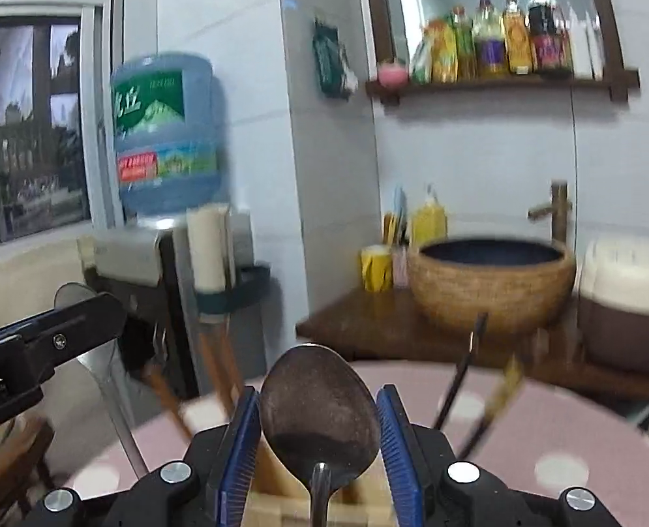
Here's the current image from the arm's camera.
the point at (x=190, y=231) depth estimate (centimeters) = 79
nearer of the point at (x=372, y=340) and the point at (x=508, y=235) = point at (x=372, y=340)
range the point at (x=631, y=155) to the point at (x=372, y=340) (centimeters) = 82
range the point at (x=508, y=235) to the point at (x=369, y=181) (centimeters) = 43
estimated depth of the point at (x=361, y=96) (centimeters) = 111
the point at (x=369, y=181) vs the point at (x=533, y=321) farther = point at (x=369, y=181)
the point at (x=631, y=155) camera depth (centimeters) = 78
